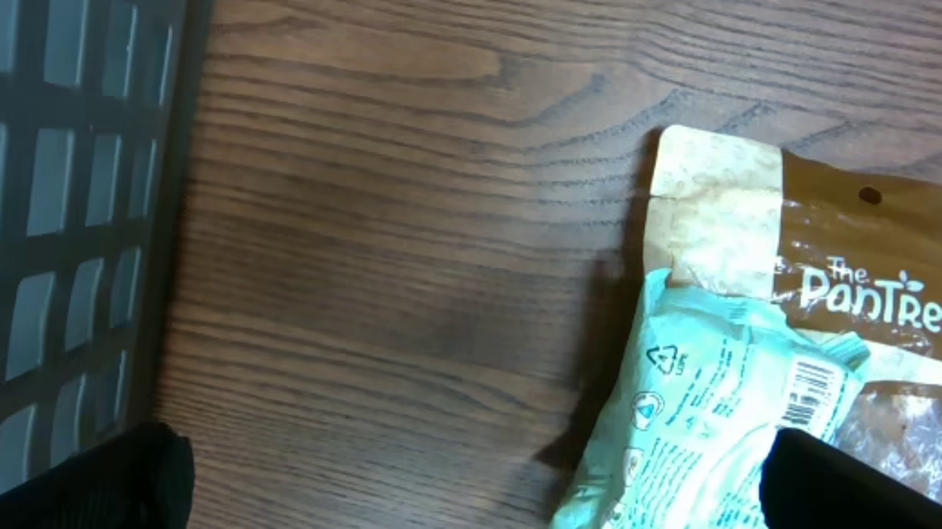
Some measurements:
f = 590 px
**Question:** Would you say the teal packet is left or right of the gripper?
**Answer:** right

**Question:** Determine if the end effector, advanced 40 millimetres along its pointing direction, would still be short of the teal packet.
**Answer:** yes

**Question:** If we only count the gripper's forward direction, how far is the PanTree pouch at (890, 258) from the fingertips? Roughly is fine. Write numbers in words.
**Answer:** one hundred four millimetres

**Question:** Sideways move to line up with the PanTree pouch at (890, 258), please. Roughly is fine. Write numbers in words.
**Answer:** right by one hundred forty-four millimetres

